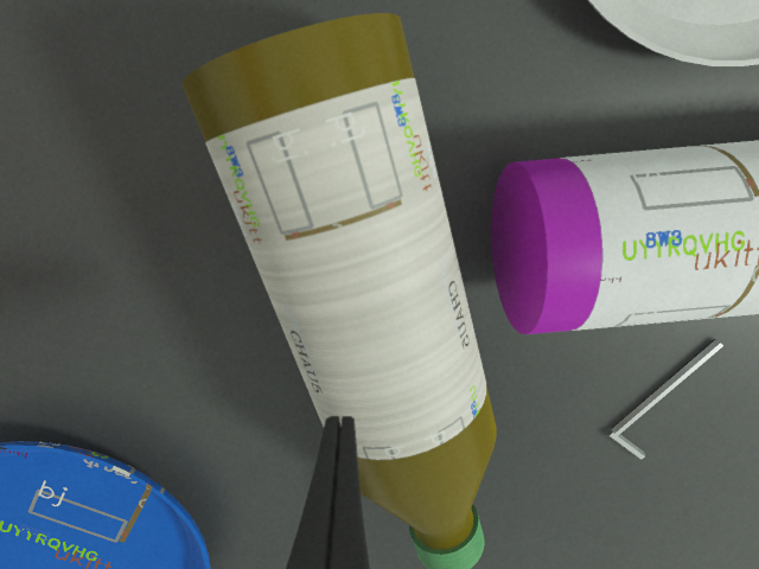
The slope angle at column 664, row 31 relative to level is 34°.
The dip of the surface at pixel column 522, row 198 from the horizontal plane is 90°.
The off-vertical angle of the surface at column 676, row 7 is 90°.
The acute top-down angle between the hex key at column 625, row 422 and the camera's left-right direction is 52°.
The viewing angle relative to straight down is 21°.
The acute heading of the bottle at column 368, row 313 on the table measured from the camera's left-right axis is 74°.
